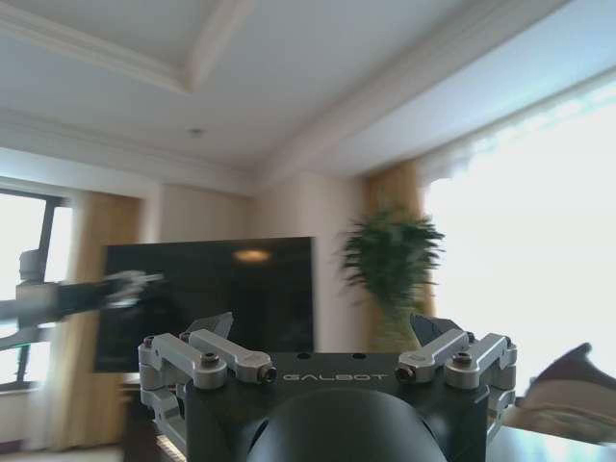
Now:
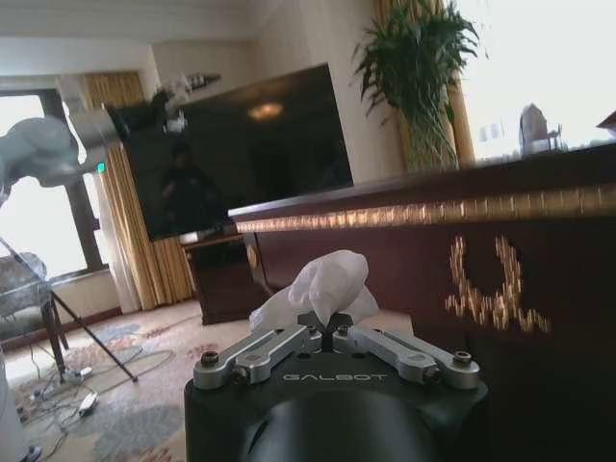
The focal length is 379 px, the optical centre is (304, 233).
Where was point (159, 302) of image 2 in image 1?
[74, 443]
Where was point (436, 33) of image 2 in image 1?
[410, 238]
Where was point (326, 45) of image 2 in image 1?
[316, 220]
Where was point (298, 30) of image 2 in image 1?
[294, 202]
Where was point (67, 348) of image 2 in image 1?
out of view
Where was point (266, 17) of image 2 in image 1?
[268, 184]
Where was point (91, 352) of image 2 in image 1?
out of view
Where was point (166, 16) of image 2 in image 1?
[180, 164]
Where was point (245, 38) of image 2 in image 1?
[247, 195]
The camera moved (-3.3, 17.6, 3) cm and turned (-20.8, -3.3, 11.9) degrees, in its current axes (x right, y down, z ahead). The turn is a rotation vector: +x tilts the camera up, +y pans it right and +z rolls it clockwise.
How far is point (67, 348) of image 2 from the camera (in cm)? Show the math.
Same point in image 1: out of view, so can't triangulate
Depth by eye: about 278.0 cm
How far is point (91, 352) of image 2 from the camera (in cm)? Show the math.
Same point in image 1: out of view, so can't triangulate
Depth by eye: about 260.2 cm
